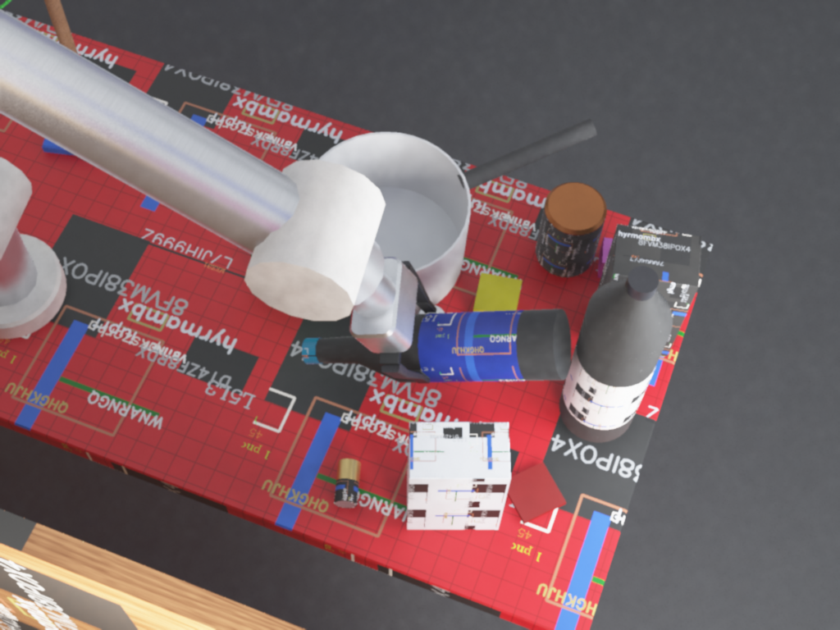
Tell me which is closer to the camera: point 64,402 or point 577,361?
point 577,361

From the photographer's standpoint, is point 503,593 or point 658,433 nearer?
point 503,593

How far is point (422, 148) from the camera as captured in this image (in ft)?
5.026

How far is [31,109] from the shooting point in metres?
1.056

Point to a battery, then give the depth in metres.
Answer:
(347, 483), 1.412 metres

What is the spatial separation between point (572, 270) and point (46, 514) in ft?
3.287

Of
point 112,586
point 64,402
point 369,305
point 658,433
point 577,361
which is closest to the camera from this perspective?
point 112,586

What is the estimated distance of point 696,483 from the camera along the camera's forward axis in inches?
82.16

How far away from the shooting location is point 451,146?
7.836ft

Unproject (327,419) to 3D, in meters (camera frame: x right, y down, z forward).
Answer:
(-0.108, 0.122, 1.475)

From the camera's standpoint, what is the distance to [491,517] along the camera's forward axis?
1.378 m

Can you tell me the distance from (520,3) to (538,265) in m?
1.131

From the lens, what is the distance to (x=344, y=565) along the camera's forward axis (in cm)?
201.0

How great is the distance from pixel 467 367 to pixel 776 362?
1019mm

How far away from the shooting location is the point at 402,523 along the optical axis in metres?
1.419

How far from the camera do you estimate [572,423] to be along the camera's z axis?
145.5cm

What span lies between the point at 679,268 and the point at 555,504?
0.298 m

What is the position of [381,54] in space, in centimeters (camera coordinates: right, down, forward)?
(-7.7, -51.3, 248.6)

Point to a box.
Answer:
(457, 475)
